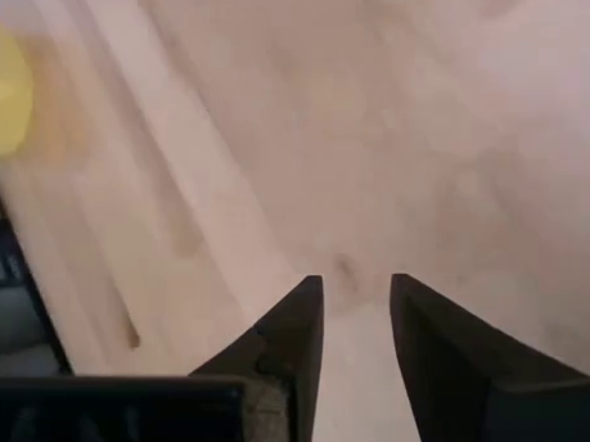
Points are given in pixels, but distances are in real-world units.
line length the spot at column 162, row 343 to the spot at column 85, row 171:
14 cm
the spot at column 471, row 305 compared to the spot at column 85, row 171, nearer:
the spot at column 471, row 305
the spot at column 220, row 305/the spot at column 91, row 153 closer to camera:
the spot at column 220, row 305
distance the spot at column 471, row 305 to the spot at column 220, row 305:
15 cm
the spot at column 120, row 167 or the spot at column 501, row 99 in front:
the spot at column 501, row 99
the spot at column 162, row 343 camera distance:
29 cm
